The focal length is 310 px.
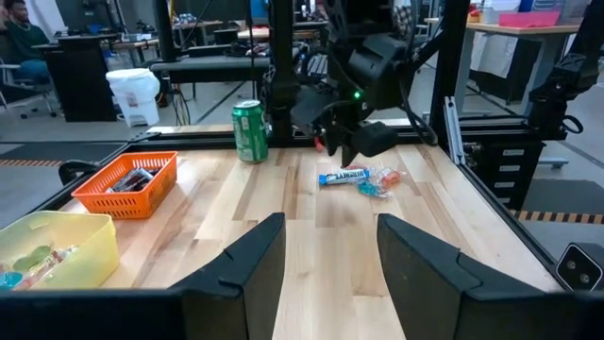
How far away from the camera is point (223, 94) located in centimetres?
445.7

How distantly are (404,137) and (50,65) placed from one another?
442.7 cm

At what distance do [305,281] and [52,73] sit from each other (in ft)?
15.003

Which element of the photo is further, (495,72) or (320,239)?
(495,72)

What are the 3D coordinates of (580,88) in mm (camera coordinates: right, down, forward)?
(572, -175, 626)

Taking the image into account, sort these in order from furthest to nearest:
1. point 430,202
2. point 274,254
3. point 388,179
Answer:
point 388,179, point 430,202, point 274,254

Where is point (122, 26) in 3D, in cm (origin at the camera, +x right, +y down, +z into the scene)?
(-249.1, -199.3, 413.0)

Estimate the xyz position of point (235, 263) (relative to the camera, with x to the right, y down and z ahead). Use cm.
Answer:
(-1.5, 2.0, 6.7)

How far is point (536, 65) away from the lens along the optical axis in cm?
202.6

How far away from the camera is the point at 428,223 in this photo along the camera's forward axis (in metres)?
0.447

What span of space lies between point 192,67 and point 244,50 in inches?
8.08

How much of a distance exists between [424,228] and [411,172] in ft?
0.563

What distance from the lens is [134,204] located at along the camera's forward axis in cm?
46.8

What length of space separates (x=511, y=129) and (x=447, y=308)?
31.00 inches

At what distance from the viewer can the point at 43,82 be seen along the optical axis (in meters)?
3.952

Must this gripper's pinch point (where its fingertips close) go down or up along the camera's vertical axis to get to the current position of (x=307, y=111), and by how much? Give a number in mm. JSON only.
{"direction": "up", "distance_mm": 105}

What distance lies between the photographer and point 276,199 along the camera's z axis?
52.2 cm

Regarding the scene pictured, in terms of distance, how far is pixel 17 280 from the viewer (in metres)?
0.340

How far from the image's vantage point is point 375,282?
35.4 centimetres

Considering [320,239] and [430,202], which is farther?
[430,202]

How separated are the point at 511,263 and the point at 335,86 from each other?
0.317 meters

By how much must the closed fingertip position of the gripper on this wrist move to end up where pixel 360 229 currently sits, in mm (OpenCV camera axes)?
(71, 62, 334)

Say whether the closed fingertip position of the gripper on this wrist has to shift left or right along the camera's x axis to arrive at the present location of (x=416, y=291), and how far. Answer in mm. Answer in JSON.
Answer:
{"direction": "right", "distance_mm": 18}

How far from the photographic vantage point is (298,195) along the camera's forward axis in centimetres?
53.4

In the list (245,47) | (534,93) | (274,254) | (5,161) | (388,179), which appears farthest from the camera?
(5,161)

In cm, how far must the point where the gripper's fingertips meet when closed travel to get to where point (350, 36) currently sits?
32.2

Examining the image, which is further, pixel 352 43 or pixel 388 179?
pixel 388 179
